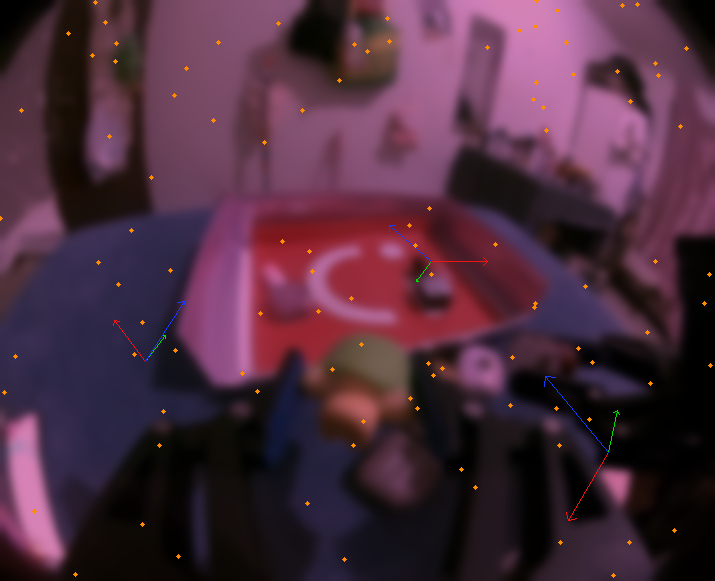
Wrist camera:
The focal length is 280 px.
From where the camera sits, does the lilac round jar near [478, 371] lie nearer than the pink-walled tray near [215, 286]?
yes
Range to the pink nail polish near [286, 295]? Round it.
10 inches
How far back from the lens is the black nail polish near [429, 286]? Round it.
11 inches
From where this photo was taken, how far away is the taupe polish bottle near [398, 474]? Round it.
5 inches
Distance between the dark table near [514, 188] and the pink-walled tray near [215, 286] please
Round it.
55 inches
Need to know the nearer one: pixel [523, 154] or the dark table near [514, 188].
the dark table near [514, 188]
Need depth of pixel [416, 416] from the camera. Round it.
4 inches
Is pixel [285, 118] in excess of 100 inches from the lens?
no
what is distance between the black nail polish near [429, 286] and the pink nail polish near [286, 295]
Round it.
6 inches
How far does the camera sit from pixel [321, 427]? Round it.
4 inches
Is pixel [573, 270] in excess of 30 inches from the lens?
yes
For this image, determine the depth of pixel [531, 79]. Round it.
48 inches
